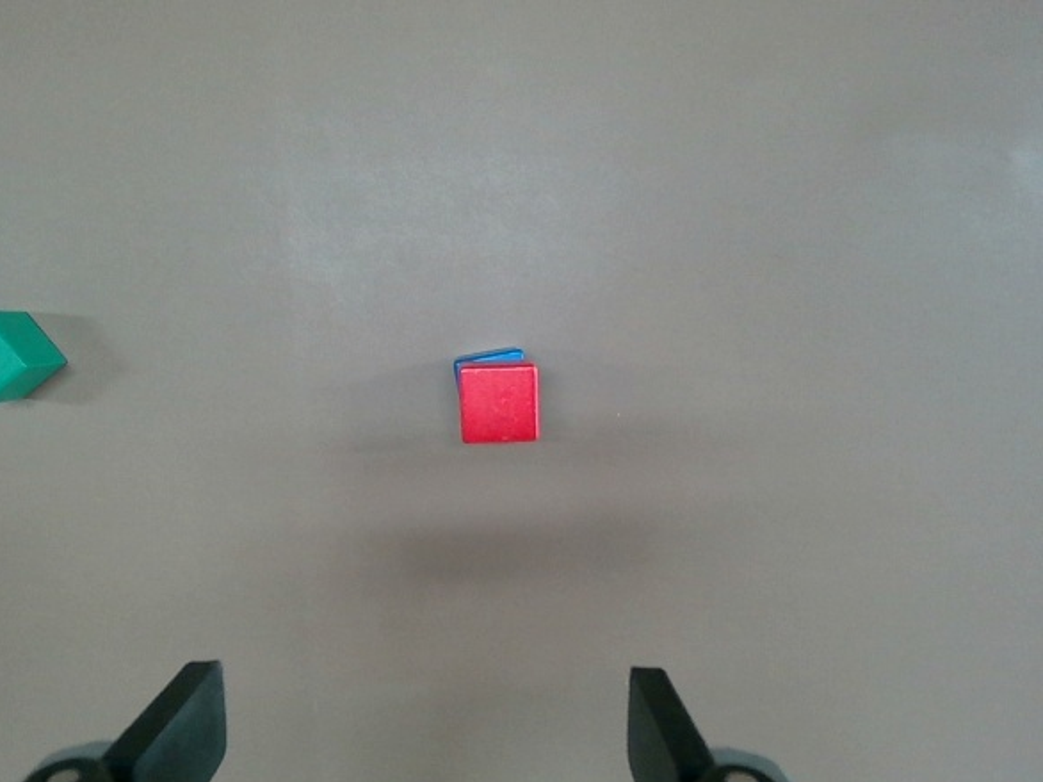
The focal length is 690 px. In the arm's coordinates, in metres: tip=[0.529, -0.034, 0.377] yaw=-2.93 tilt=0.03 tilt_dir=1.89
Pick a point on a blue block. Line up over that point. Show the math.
Blue block: at (511, 355)
Going straight down, the gripper lands at: (458, 438)
Gap right in the picture ≈ 0.040 m
Gap up in the picture ≈ 0.066 m
Picture right, in the arm's axes = (cos(yaw), sin(yaw)) = (cos(-2.93), sin(-2.93)) = (-0.978, -0.210)
Picture up, in the arm's axes = (-sin(yaw), cos(yaw)) = (0.210, -0.978)
Move = gap right × picture right + gap up × picture up = 0.040 × (-0.978, -0.210) + 0.066 × (0.210, -0.978) = (-0.025, -0.073) m
Goal = tip + move = (0.529, -0.034) + (-0.025, -0.073) = (0.504, -0.107) m
Distance to move = √((-0.025)² + (-0.073)²) = 0.077 m
Lined up already (within 0.02 m)? 0.077 ≥ 0.02, so no
